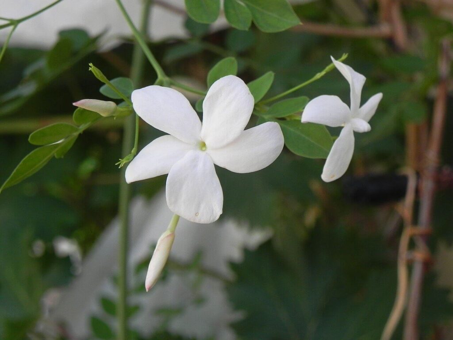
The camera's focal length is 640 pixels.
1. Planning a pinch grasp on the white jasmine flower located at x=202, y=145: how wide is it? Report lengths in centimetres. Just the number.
3.7
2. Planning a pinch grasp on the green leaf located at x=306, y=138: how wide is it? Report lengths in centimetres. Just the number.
0.9
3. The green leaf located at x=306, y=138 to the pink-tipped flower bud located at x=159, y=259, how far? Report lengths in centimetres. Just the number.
4.9
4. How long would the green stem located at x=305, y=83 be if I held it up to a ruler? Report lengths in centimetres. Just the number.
2.5
